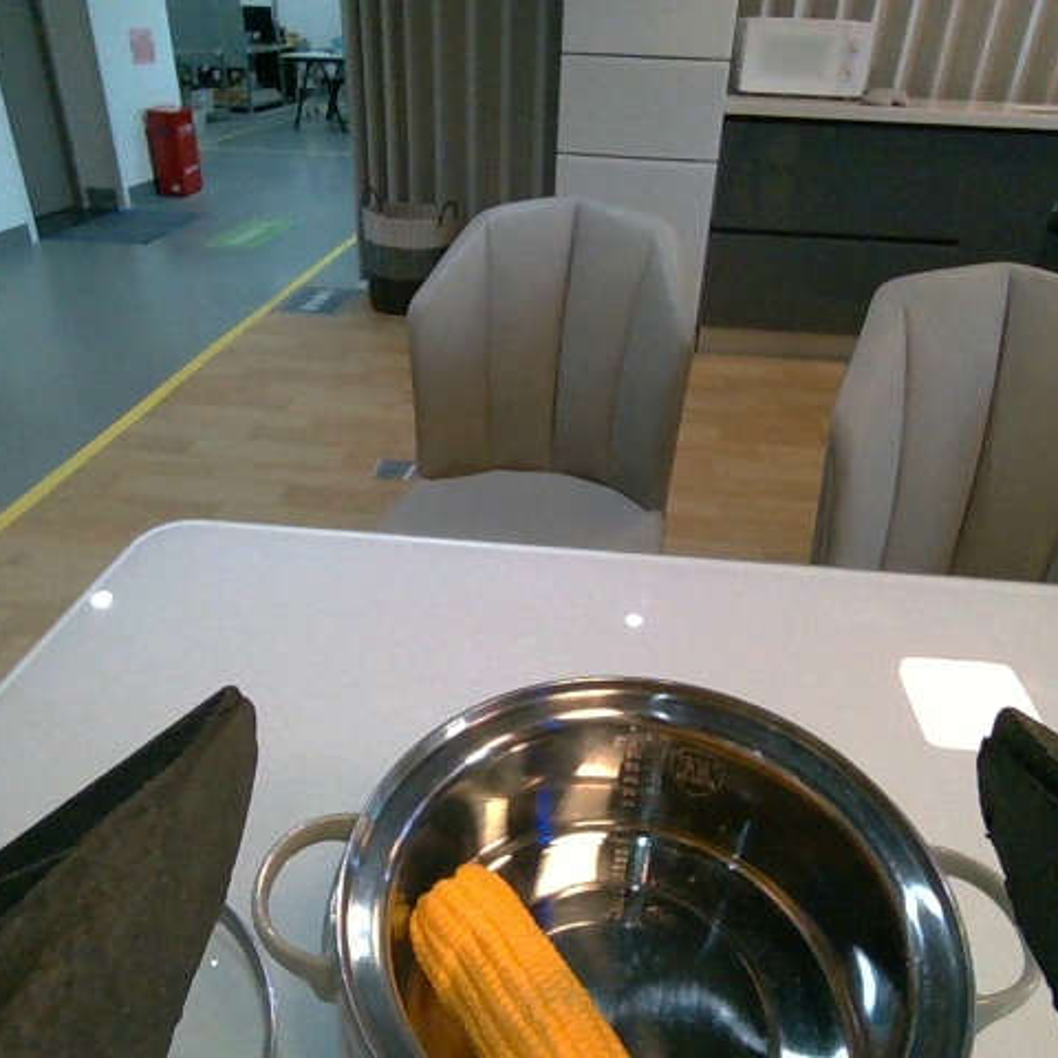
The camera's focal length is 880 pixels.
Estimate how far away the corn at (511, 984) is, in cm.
33.5
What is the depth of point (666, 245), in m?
1.407
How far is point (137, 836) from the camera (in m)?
0.074
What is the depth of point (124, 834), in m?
0.073
